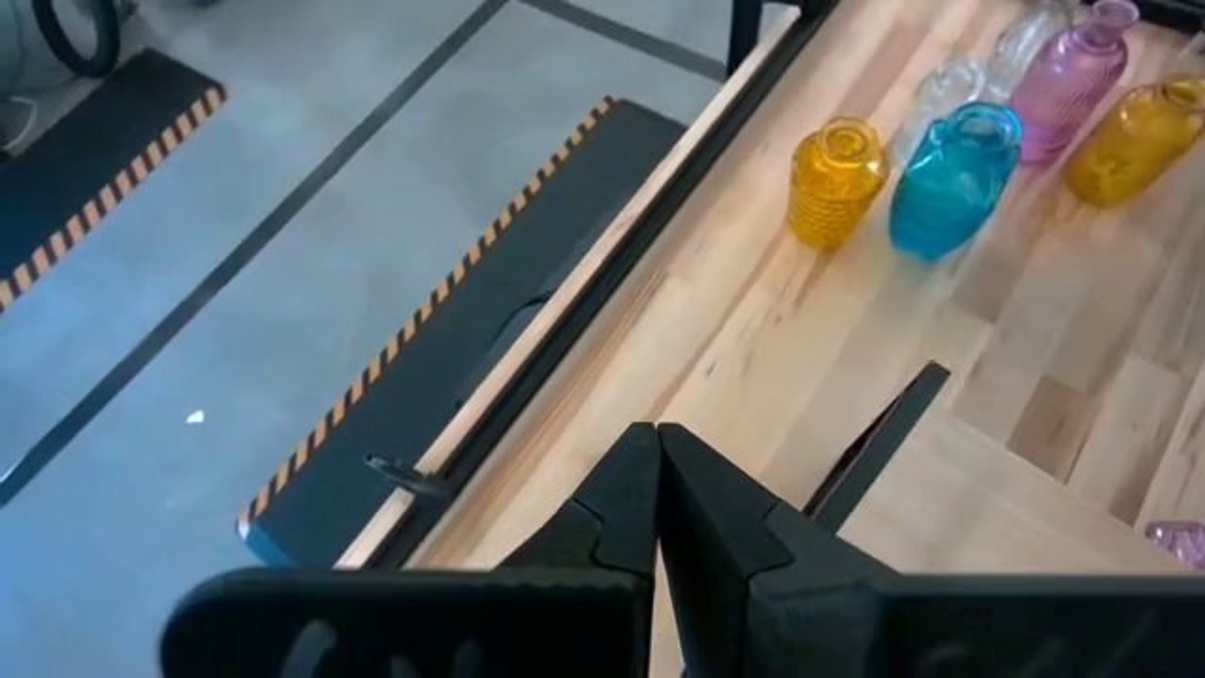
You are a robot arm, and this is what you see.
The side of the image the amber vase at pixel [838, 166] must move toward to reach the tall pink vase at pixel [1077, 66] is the right.
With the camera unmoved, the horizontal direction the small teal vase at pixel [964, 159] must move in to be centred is left.
